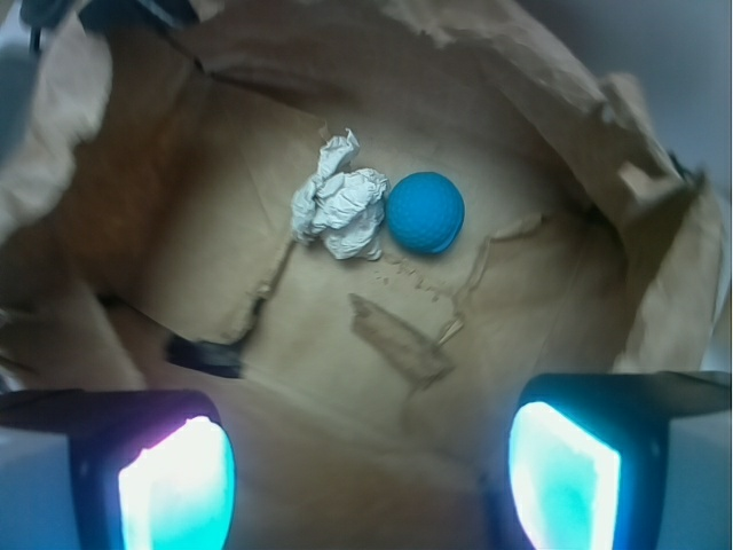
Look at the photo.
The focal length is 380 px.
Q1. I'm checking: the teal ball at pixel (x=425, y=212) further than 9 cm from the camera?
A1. Yes

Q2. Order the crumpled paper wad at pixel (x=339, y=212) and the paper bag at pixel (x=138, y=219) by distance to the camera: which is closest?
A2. The crumpled paper wad

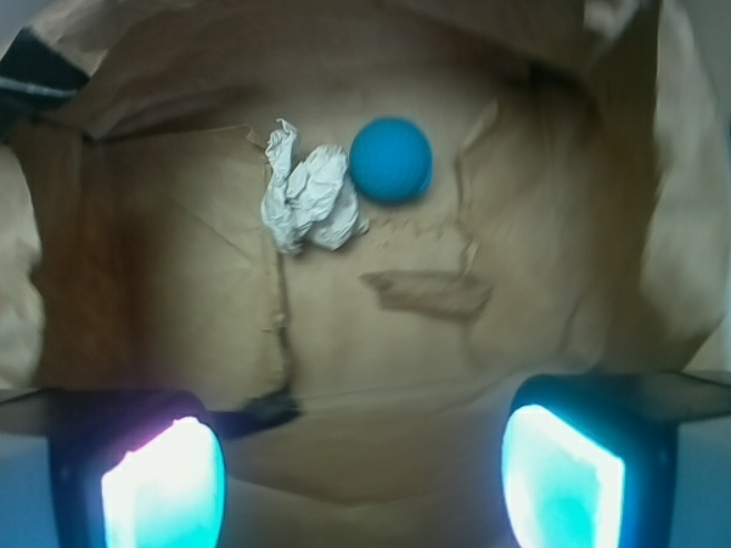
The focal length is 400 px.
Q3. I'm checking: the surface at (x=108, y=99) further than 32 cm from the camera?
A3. No

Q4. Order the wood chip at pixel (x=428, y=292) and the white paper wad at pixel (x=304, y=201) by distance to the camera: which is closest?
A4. The white paper wad

